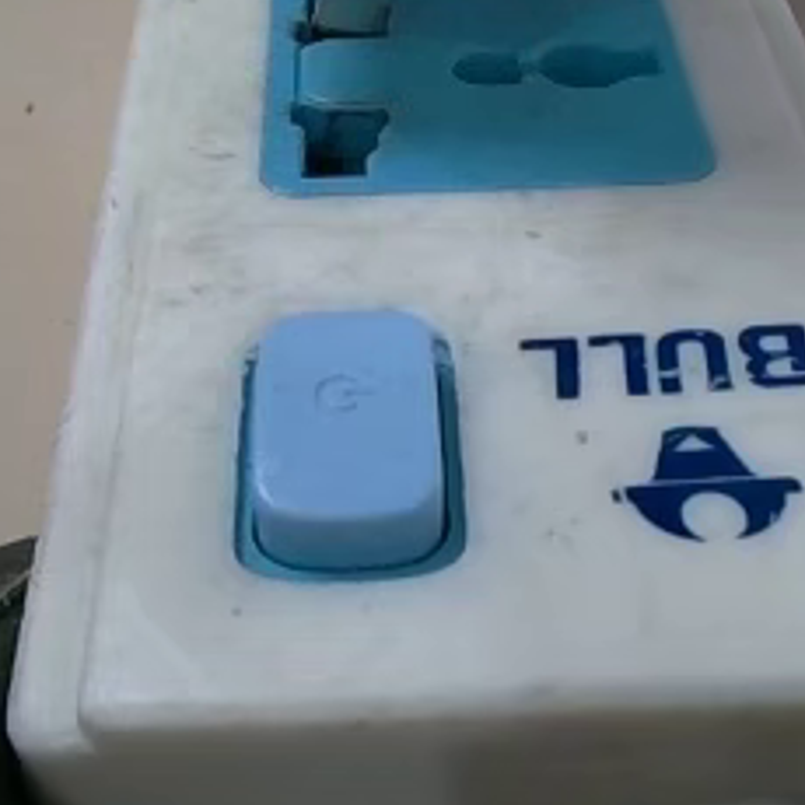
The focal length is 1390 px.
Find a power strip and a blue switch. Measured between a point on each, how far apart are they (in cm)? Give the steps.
Power strip: pixel (729, 635), depth ≈ 7.0 cm
Blue switch: pixel (348, 435), depth ≈ 7.6 cm
Offset in the image plane ≈ 2.2 cm
Depth offset = 7.6 - 7.0 = 0.6 cm
Distance = √(offset in the image plane² + depth offset²) = √(2.2² + 0.6²) = 2.3 cm
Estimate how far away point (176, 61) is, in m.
0.11
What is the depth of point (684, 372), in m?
0.08
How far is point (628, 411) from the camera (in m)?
0.08
